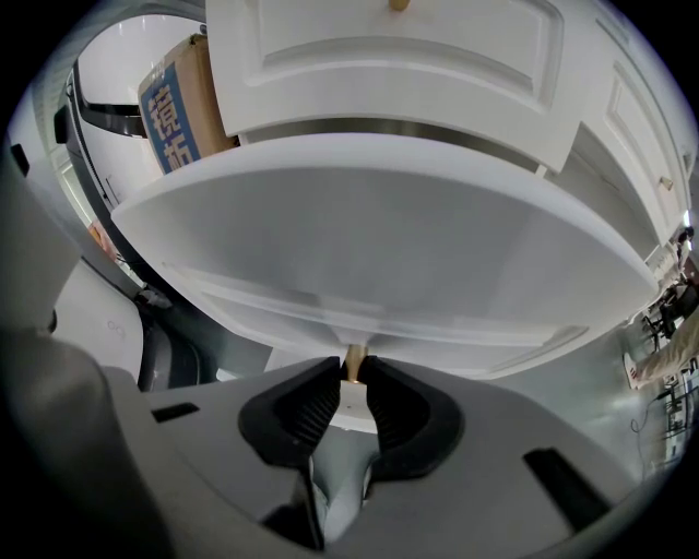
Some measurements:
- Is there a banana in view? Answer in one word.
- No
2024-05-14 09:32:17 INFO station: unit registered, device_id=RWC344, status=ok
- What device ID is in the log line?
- RWC344
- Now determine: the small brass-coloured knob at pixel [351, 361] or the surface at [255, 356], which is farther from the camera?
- Given the small brass-coloured knob at pixel [351, 361] and the surface at [255, 356], the farther one from the lens is the surface at [255, 356].
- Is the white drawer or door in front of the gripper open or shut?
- It is open.
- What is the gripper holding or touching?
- The gripper is at a small brass-coloured knob on a white front panel.
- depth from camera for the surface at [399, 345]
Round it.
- Looking through the camera, the surface at [399, 345] is about 11cm away.
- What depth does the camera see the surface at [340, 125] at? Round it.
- The range from the camera to the surface at [340, 125] is 13cm.
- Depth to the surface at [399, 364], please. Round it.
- Relative to the camera, the surface at [399, 364] sits at a depth of 9cm.
